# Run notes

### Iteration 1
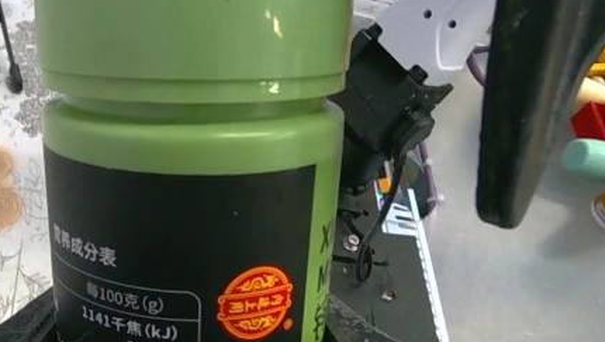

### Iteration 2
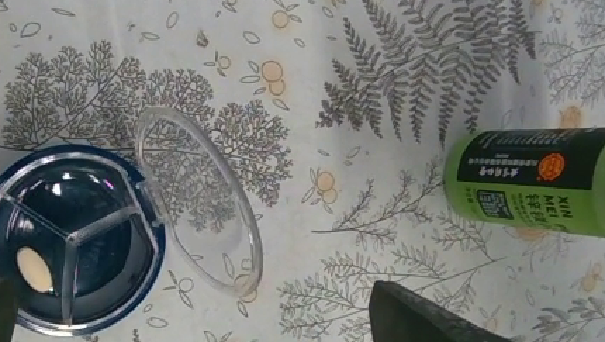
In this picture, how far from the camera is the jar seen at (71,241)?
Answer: ~8.8 inches
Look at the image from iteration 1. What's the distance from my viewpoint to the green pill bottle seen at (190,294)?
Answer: ~3.3 inches
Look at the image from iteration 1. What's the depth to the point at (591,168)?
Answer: ~27.6 inches
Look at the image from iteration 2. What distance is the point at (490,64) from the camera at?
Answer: ~14.2 inches
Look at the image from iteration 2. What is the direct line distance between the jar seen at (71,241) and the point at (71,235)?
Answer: ~0.1 inches
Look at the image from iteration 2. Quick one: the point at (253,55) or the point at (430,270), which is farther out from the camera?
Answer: the point at (430,270)
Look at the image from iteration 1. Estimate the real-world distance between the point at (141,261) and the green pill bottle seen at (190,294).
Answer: ~0.3 inches
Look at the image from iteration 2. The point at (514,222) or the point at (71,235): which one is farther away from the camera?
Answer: the point at (514,222)
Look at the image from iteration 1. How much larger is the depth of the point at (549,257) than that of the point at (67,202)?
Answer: ~21.5 inches
